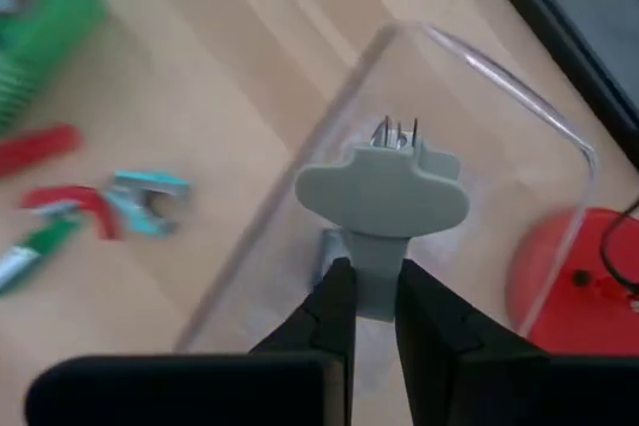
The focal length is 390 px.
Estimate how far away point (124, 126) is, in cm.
28.3
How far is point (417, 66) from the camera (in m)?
0.33
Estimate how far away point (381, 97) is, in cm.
31.7
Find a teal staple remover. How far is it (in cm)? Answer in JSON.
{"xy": [135, 187], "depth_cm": 27.0}
